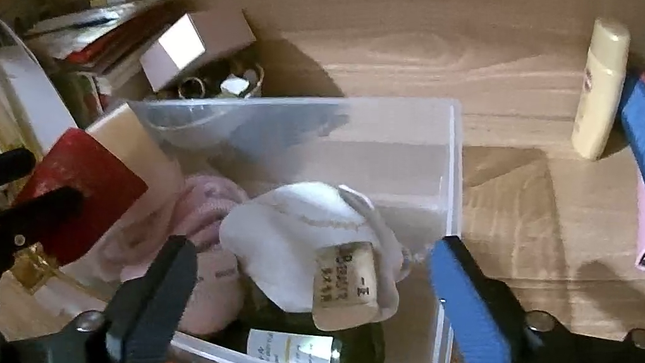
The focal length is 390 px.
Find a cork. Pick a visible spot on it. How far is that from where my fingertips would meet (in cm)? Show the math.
Where the fingertips would meet: pixel (315, 253), depth ~ 12.9 cm
Cork: pixel (343, 284), depth ~ 13.6 cm
Ahead = object depth - fingertip depth = 13.6 - 12.9 = 0.7 cm
Right of the fingertips ~ 1.0 cm
Down from the fingertips ~ 1.4 cm
Straight-line distance = sqrt(ahead**2 + right**2 + down**2) = sqrt(0.7**2 + 1.0**2 + 1.4**2) = 1.9 cm
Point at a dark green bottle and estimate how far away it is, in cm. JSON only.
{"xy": [318, 353], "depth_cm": 13.3}
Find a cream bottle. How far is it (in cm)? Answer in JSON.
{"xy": [599, 90], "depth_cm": 20.7}
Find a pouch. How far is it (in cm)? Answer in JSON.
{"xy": [106, 184], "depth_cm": 19.3}
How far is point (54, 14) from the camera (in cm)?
32.5
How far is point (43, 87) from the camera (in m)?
0.27
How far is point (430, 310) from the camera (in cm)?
18.9
